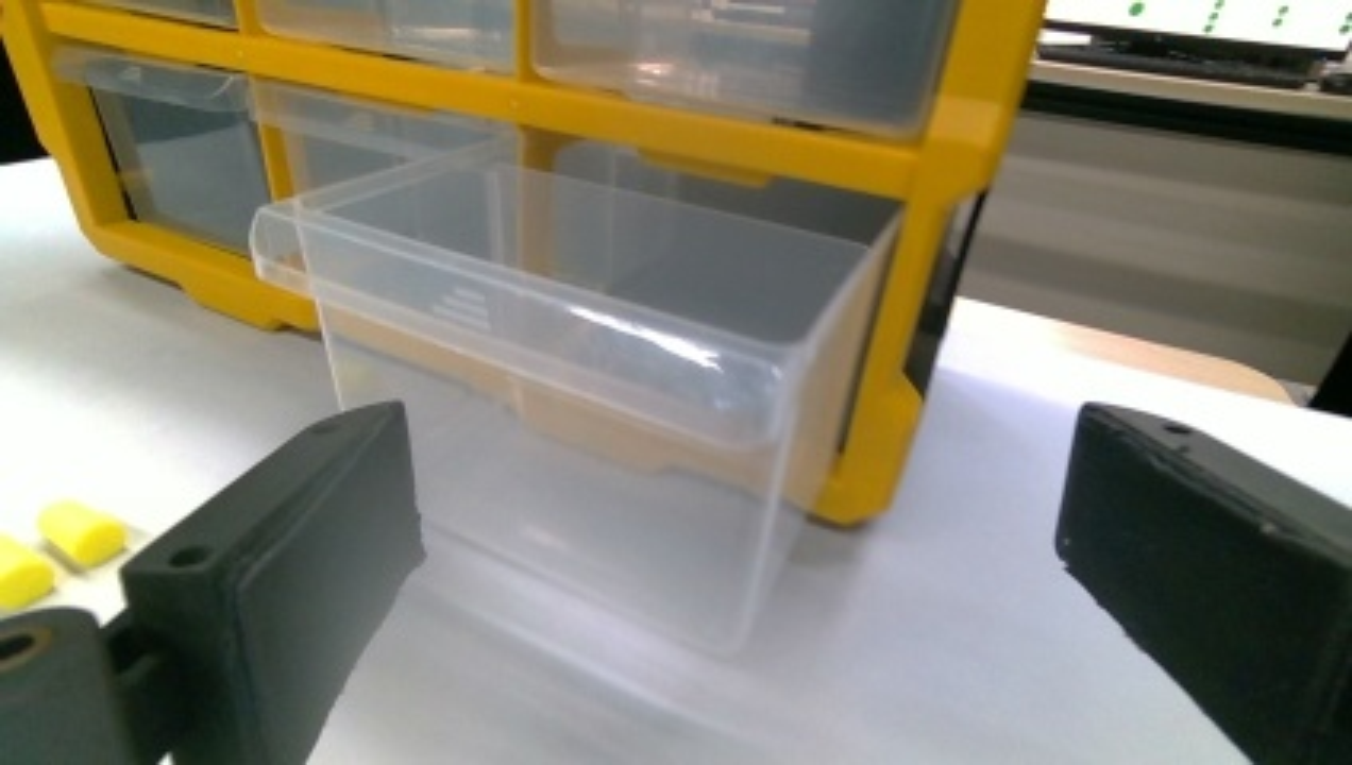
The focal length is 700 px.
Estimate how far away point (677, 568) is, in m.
0.151
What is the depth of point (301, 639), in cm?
6.6
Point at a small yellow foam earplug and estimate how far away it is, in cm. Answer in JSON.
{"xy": [81, 530], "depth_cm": 18.7}
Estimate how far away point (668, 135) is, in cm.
19.1
